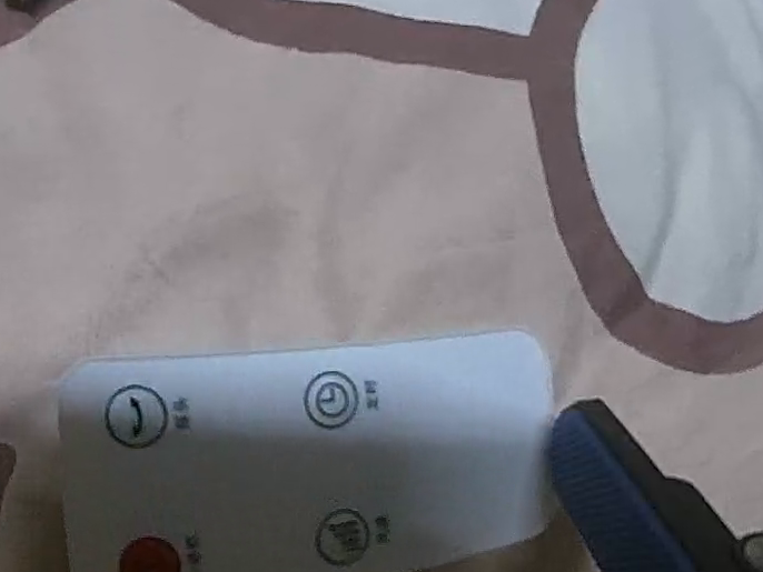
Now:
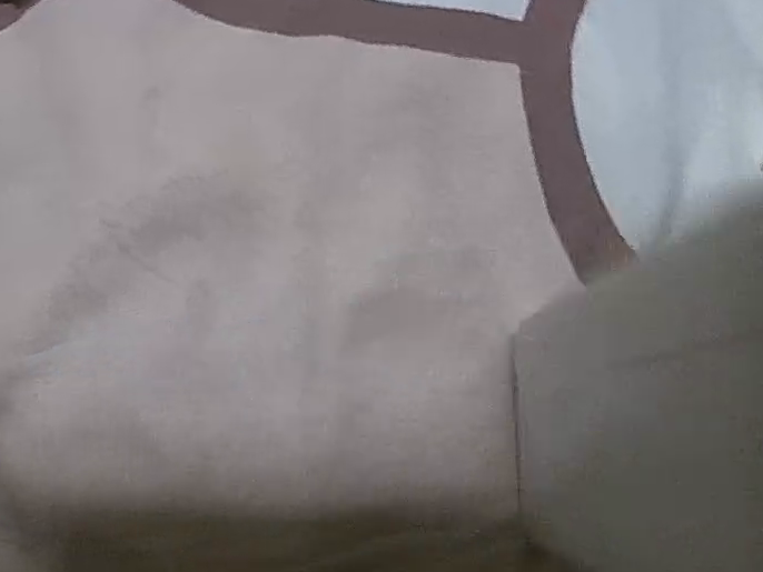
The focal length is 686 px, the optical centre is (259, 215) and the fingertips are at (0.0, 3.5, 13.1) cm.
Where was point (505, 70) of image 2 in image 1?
[513, 87]
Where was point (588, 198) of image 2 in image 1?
[592, 213]
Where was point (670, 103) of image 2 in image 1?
[665, 119]
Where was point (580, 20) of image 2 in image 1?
[582, 36]
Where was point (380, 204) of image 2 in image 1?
[399, 222]
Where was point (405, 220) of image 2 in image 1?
[422, 237]
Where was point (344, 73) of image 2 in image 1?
[359, 90]
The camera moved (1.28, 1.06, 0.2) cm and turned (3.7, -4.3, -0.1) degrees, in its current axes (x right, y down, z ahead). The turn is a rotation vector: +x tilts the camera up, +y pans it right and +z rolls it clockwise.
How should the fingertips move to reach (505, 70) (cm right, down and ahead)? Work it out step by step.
In image 1: (513, 87)
Lens distortion: noticeable, but triangulation still works here
Without the rotation = (513, 87) rotated by (-3.7, 4.3, 0.1) degrees = (571, 130)
Shift in x = 571 - 505 = 66 px
Pixels from centre = 571 - 259 = 312 px
Depth = (focal length × move right - pixels from centre × move ahead) / shift = (686 × 1.28 - 312 × 0.2) / 66 = (878.08 - 62.4) / 66 = 815.68 / 66 = 12.4 cm
Right of the camera ≈ 4.7 cm
Down from the camera ≈ -2.8 cm
Offset = (right, down, depth) - fingertips = (4.7, -2.8, 12.4) - (0.0, 3.5, 13.1) = (4.7, -6.3, -0.7) cm
Is that point where the fingertips would close? no
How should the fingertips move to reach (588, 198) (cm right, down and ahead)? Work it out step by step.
In image 1: (592, 213)
Lens distortion: noticeable, but triangulation still works here
Without the rotation = (592, 213) rotated by (-3.7, 4.3, 0.1) degrees = (659, 259)
Shift in x = 659 - 588 = 71 px
Pixels from centre = 659 - 259 = 400 px
Depth = (focal length × move right - pixels from centre × move ahead) / shift = (686 × 1.28 - 400 × 0.2) / 71 = (878.08 - 80) / 71 = 798.08 / 71 = 11.2 cm
Right of the camera ≈ 5.9 cm
Down from the camera ≈ -0.3 cm
Offset = (right, down, depth) - fingertips = (5.9, -0.3, 11.2) - (0.0, 3.5, 13.1) = (5.9, -3.8, -1.9) cm
Is that point where the fingertips would close? no
